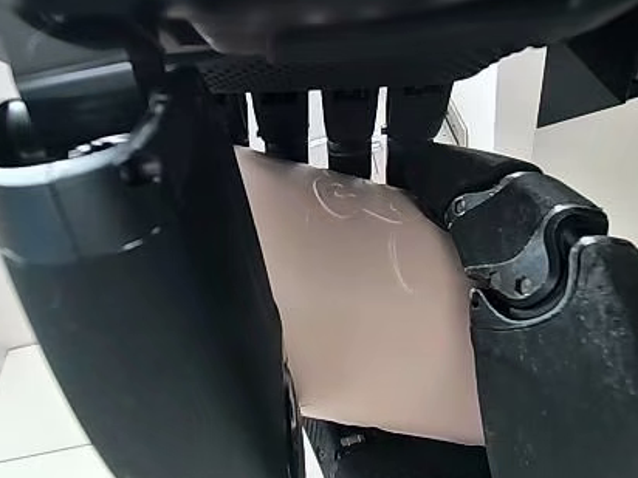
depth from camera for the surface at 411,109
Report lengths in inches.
4.1 in

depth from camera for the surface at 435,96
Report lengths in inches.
3.9 in

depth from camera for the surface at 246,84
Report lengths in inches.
3.0 in

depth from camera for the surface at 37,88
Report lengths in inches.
2.2 in

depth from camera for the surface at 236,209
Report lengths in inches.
2.8 in

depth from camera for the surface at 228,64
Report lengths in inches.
2.8 in

